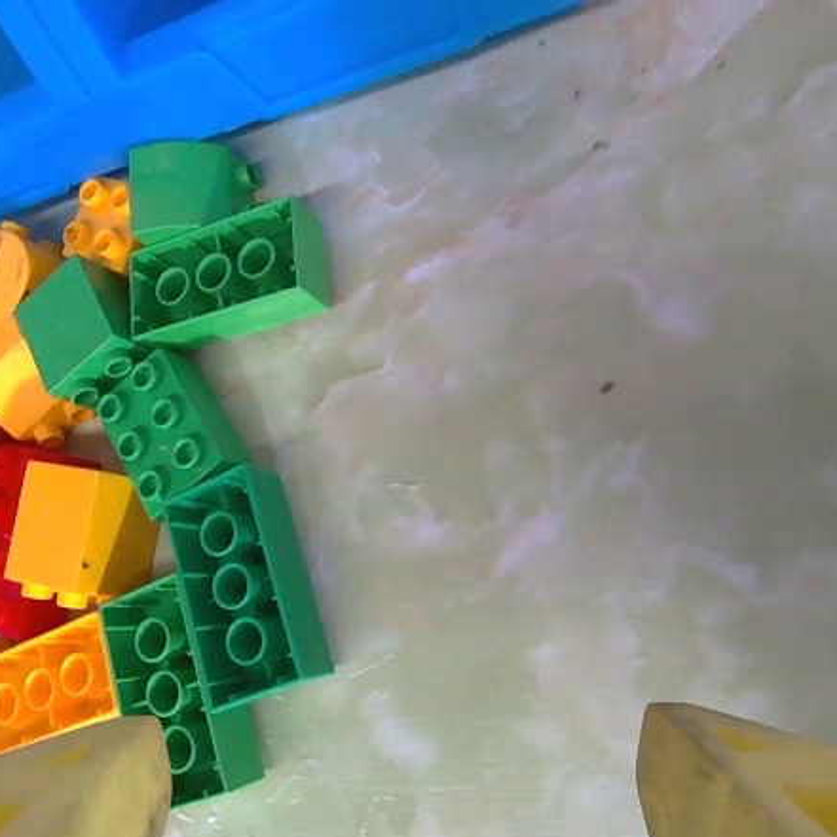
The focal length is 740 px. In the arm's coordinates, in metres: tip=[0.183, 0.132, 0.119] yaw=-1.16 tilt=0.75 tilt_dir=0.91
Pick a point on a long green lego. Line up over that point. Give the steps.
Long green lego: at (232, 591)
Spot straight below the gripper: (577, 674)
Gap right in the image: about -0.093 m
Gap up in the image: about 0.024 m
Image right, in the arm's axes = (cos(yaw), sin(yaw)) = (cos(-1.16), sin(-1.16)) = (0.399, -0.917)
Image up, in the arm's axes = (-sin(yaw), cos(yaw)) = (0.917, 0.399)
Move = gap right * image right + gap up * image up = -0.093 * (0.399, -0.917) + 0.024 * (0.917, 0.399) = (-0.015, 0.095) m
Goal = tip + move = (0.183, 0.132) + (-0.015, 0.095) = (0.168, 0.227) m
Length of the move = sqrt((-0.015)^2 + 0.095^2) = 0.096 m
Lined up before the move (within 0.02 m)? 0.096 >= 0.02, so no
